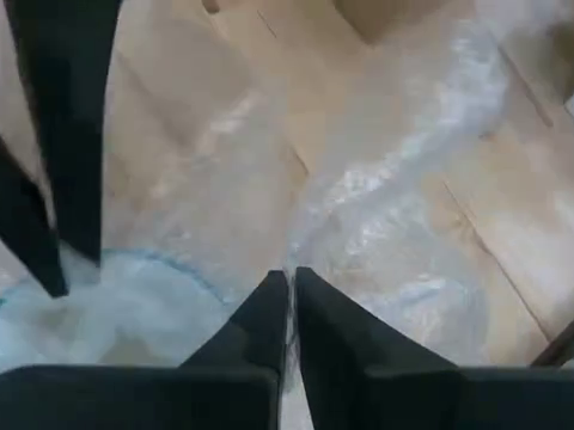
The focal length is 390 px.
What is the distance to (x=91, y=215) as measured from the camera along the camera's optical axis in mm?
70

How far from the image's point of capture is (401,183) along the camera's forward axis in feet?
0.895

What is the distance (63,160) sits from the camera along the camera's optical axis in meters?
0.063

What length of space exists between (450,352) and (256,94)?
207mm

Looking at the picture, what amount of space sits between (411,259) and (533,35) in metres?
0.239

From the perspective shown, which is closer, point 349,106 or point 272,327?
point 272,327

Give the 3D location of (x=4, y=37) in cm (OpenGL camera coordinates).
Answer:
(-16.1, 10.1, -20.5)

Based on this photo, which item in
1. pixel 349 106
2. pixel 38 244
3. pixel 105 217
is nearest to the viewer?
pixel 38 244

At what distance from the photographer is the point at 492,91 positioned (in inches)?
12.49

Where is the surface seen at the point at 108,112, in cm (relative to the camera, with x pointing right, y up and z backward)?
(-10.4, 5.9, -21.5)

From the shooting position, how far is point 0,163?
2.25 inches

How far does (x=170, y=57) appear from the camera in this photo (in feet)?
0.772

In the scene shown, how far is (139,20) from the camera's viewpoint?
0.235 metres

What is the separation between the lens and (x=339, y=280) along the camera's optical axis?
0.793ft

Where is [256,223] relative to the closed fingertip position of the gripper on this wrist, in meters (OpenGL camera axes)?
(-0.018, 0.014, -0.119)

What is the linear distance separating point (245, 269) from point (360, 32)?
193 millimetres

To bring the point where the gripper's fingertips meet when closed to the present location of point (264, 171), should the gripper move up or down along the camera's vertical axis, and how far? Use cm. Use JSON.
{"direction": "up", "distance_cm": 4.6}

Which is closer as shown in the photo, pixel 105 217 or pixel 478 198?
pixel 105 217

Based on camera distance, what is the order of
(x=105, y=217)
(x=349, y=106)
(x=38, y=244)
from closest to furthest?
(x=38, y=244), (x=105, y=217), (x=349, y=106)

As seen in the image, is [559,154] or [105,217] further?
[559,154]

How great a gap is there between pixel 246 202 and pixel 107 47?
0.560 feet

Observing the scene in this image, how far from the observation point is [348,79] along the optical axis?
0.275 meters

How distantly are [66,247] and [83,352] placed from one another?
0.138 meters

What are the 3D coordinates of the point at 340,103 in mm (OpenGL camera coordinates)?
(35, 76, -268)

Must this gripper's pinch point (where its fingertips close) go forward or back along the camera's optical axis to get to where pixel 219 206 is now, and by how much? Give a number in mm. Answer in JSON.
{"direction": "forward", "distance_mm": 113}

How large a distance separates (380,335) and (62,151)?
63mm

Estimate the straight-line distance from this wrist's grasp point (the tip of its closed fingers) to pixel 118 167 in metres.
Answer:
0.146
